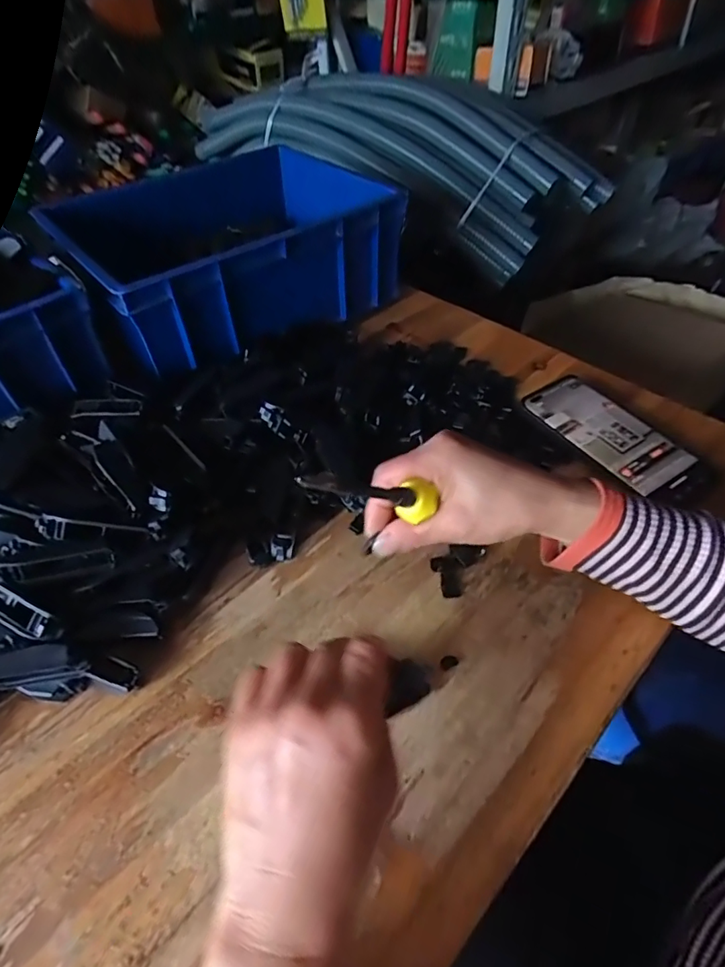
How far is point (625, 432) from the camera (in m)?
0.44
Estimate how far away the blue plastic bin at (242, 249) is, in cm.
59.0
